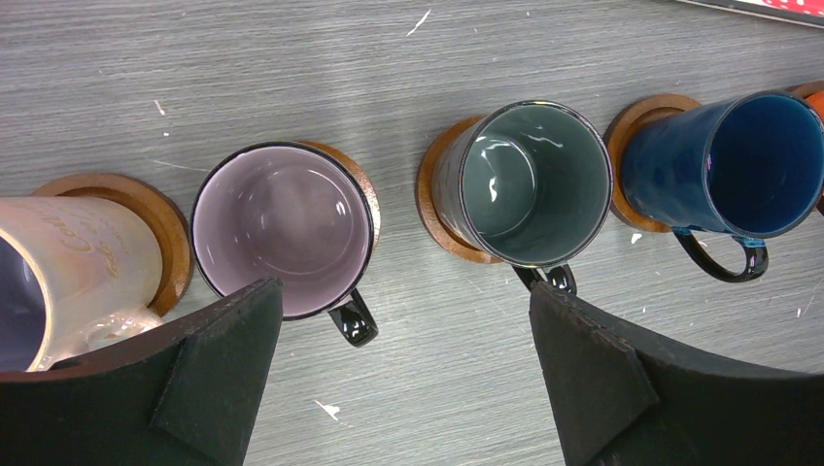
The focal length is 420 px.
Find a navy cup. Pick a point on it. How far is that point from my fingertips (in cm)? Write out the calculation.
Where the fingertips would meet: at (404, 286), depth ~ 14.9 cm
Navy cup: at (722, 167), depth ~ 31.8 cm
Ahead = object depth - fingertip depth = 31.8 - 14.9 = 16.9 cm
Right of the fingertips ~ 24.0 cm
Down from the fingertips ~ -7.0 cm
Total distance = sqrt(ahead**2 + right**2 + down**2) = sqrt(16.9**2 + 24.0**2 + (-7.0)**2) = 30.2 cm
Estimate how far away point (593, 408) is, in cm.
9.8
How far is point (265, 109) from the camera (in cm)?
28.7
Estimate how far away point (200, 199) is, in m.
0.20
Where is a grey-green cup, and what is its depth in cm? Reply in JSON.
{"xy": [522, 179], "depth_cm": 31.0}
